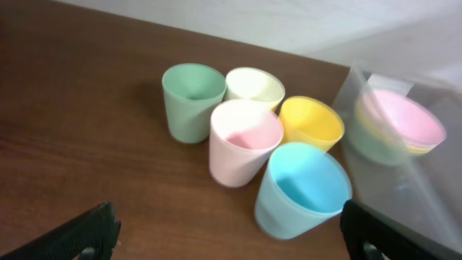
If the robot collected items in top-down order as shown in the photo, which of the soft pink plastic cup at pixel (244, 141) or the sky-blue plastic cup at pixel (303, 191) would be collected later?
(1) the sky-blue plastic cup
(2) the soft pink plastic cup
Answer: 1
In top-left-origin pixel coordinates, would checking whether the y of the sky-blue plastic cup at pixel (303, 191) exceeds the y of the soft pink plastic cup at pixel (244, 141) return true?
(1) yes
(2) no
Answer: 1
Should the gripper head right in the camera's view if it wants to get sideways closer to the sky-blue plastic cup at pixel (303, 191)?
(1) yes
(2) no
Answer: 1
